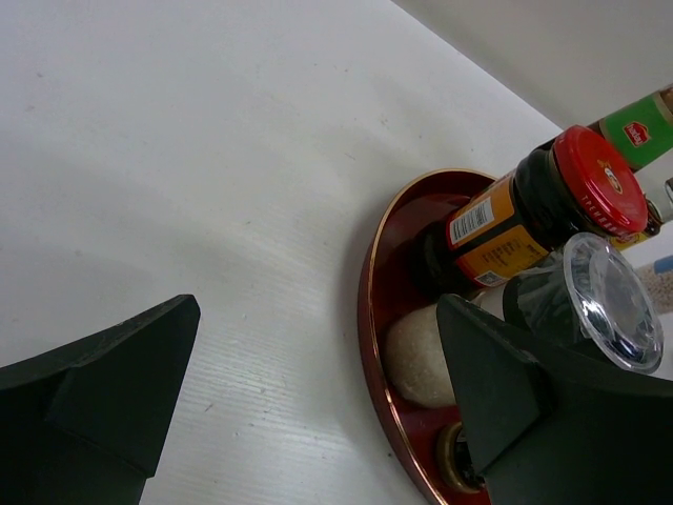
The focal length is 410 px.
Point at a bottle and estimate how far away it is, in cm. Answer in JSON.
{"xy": [638, 130], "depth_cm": 24.6}
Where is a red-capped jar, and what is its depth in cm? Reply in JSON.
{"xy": [573, 186], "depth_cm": 20.0}
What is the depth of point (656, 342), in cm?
17.3
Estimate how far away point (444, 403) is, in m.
0.241
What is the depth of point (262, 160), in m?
0.281
